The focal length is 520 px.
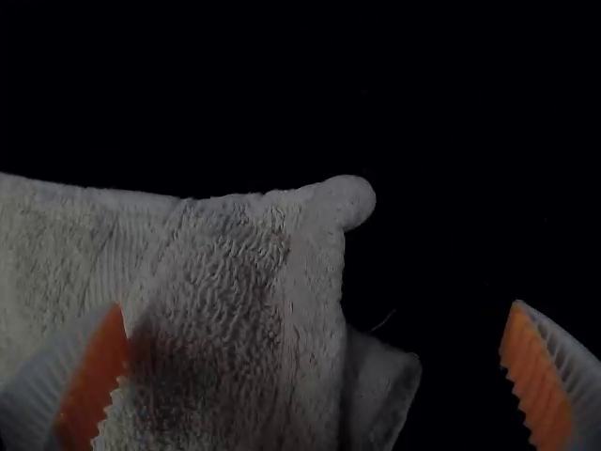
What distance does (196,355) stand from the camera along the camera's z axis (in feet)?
0.45

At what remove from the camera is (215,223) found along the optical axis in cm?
14.3

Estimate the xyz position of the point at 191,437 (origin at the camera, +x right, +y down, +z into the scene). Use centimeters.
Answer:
(-3.3, 5.7, 13.2)

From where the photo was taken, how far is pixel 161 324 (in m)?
0.14

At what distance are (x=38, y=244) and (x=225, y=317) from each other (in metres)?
0.07

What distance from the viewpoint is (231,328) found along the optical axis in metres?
0.14

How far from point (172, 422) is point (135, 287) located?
1.62 inches

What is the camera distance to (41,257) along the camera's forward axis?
15.0 centimetres

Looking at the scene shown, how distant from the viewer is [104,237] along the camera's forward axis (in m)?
0.15

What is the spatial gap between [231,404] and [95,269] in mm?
59

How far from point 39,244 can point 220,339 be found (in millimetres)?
71

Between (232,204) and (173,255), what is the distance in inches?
0.88

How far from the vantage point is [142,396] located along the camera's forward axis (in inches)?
5.43

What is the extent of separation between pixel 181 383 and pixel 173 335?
14mm

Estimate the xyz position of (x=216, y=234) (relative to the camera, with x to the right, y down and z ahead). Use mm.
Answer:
(-25, 0, 142)

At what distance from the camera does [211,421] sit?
13.3cm

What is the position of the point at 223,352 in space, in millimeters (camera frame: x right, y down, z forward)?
(-22, 31, 135)

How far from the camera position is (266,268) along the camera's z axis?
5.44 inches
